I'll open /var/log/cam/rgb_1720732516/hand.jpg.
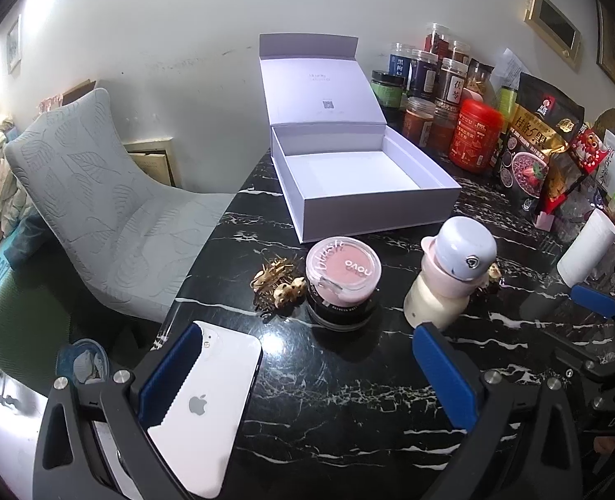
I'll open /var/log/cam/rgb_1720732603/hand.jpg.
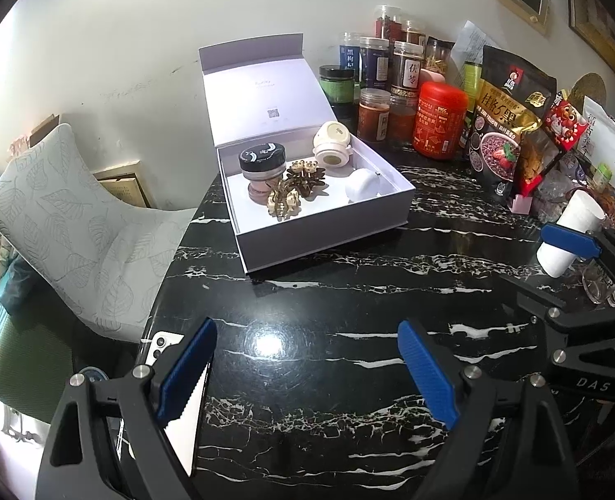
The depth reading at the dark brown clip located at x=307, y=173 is 36.2 cm.
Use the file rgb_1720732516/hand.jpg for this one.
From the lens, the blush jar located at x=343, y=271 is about 18.4 cm away.
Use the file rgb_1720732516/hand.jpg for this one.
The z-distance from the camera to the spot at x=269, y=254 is 27.7 cm.
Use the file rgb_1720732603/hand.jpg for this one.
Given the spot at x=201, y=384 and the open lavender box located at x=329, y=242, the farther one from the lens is the open lavender box located at x=329, y=242.
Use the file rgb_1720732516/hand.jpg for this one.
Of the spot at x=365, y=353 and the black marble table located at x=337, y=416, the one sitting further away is the spot at x=365, y=353.
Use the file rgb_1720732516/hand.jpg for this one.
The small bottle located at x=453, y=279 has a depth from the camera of 16.8 cm.
